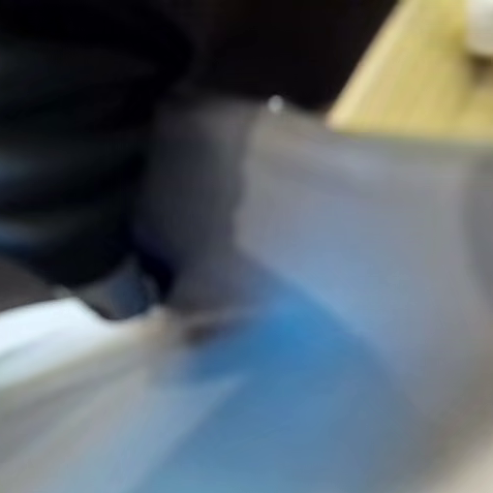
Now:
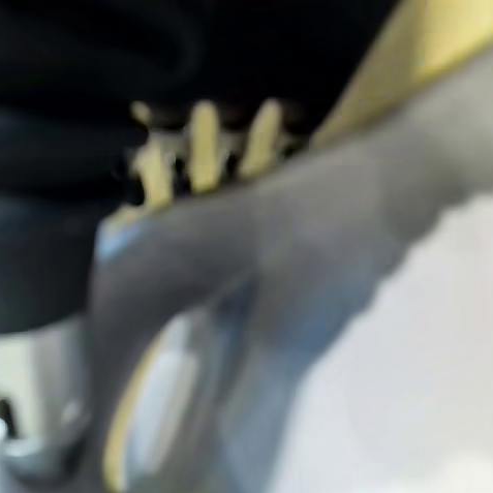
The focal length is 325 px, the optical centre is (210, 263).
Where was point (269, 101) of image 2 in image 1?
moved
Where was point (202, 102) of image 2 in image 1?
moved
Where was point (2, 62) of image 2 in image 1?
on the gripper
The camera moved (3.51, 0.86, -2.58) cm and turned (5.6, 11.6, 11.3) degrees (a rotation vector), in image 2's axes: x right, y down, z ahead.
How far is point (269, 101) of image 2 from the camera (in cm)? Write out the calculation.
Match in image 1: it moved, so can't triangulate
Depth ≈ 7.6 cm
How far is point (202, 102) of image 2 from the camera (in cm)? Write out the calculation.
Match in image 1: it moved, so can't triangulate
Depth ≈ 7.3 cm
